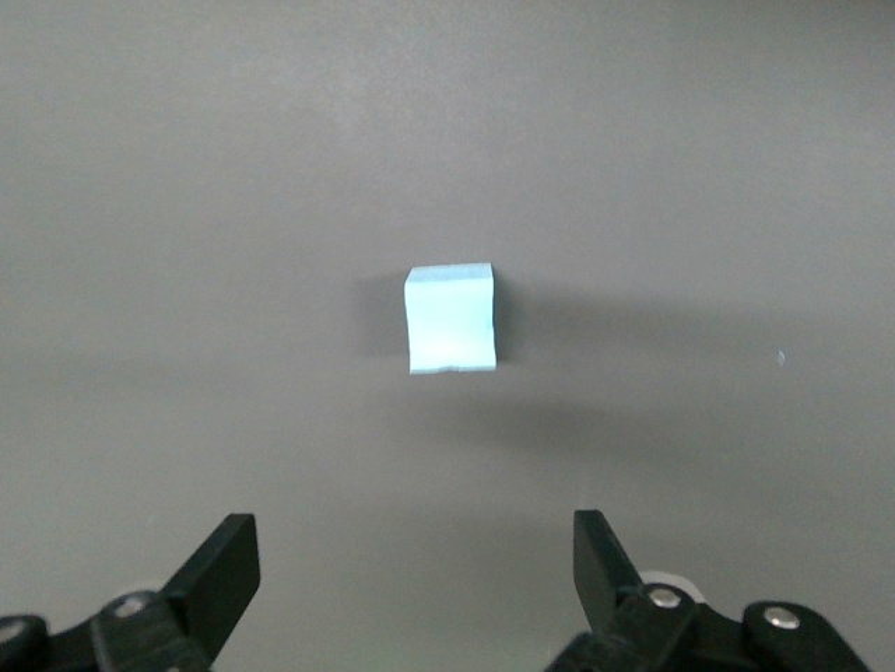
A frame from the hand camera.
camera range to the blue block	14.9 inches
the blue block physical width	2.4 inches
